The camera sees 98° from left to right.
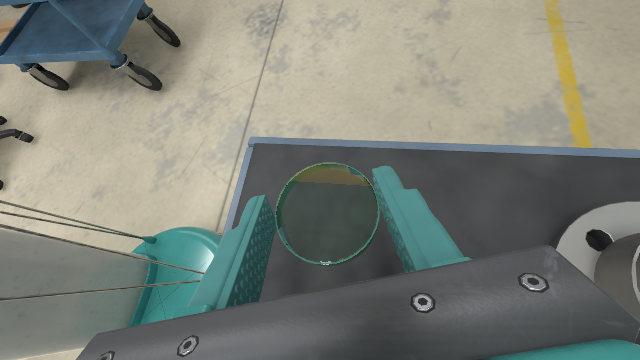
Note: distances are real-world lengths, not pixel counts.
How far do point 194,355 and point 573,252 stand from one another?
23.6 centimetres

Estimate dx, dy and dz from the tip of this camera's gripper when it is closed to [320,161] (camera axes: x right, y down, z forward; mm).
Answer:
(-1, -27, 114)

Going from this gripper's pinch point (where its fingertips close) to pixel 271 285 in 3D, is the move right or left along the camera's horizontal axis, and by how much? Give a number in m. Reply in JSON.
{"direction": "left", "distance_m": 0.041}

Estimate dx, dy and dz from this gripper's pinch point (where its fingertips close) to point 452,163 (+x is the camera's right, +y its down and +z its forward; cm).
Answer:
(11.4, -2.4, 8.9)

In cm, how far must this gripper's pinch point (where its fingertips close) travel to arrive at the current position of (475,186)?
14.9

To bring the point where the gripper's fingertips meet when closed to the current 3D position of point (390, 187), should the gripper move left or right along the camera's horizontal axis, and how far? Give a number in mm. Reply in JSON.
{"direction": "right", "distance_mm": 30}

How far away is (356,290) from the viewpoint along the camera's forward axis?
0.062 meters

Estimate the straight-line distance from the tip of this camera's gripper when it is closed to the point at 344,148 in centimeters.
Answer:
12.3

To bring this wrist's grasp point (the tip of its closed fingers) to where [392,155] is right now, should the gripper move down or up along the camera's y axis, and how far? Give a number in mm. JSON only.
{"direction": "up", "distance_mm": 32}

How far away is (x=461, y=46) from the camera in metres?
1.349

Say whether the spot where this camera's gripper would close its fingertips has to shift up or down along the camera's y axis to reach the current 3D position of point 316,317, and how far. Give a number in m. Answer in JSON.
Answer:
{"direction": "down", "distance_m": 0.019}

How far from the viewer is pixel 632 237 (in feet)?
0.561

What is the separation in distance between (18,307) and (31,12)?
1.969 meters

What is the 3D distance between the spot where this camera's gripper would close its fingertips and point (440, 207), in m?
0.125

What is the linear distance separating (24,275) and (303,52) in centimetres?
141.5

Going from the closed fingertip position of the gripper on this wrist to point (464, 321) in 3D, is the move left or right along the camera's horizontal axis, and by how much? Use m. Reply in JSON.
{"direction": "right", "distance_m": 0.024}

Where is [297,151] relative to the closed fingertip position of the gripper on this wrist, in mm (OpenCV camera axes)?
(-24, -38, 124)

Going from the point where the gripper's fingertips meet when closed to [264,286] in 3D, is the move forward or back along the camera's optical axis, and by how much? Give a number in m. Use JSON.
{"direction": "forward", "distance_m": 0.079}

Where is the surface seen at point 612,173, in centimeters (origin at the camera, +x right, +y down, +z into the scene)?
(22.5, -0.5, 21.4)

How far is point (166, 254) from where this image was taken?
0.997m
